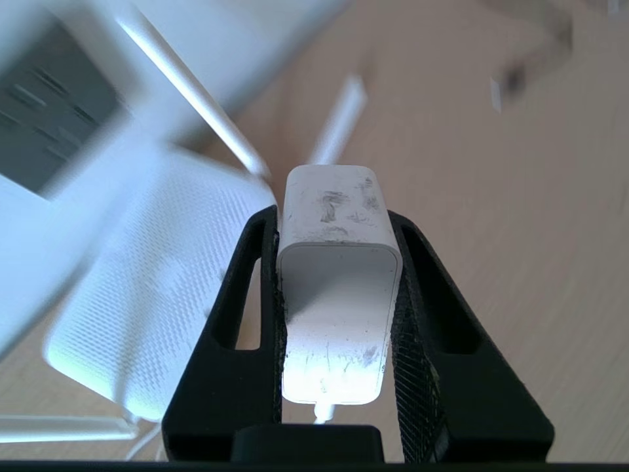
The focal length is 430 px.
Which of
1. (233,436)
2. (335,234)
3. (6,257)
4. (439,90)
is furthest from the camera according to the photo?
(439,90)

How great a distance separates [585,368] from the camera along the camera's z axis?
14.00 inches

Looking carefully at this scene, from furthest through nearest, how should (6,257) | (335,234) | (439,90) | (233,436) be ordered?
(439,90) → (6,257) → (335,234) → (233,436)

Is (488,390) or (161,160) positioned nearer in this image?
(488,390)

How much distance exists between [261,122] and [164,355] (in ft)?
0.805

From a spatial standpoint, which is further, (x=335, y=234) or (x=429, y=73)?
(x=429, y=73)

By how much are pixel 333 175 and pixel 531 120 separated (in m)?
0.381

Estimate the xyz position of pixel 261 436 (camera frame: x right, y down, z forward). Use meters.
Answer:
(-0.008, 0.028, 0.060)

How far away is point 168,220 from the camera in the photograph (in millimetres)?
378

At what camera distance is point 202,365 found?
7.6 centimetres

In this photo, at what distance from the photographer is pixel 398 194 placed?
410 millimetres

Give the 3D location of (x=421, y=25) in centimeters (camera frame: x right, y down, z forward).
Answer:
(11.4, -22.7, 46.8)

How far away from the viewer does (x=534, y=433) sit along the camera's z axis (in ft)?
0.214

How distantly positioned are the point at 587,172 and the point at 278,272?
41.0 cm

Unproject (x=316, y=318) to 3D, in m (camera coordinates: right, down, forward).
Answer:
(0.000, 0.020, 0.104)

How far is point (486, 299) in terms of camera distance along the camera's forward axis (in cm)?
37.7

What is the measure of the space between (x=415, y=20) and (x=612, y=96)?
8.25 inches

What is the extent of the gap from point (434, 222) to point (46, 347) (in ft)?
1.188

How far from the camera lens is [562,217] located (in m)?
0.396

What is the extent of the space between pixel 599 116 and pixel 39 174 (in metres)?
0.495

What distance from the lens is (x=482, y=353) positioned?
0.079 metres

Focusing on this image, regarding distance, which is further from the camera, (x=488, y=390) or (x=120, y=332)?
(x=120, y=332)

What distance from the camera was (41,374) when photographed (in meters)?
0.358
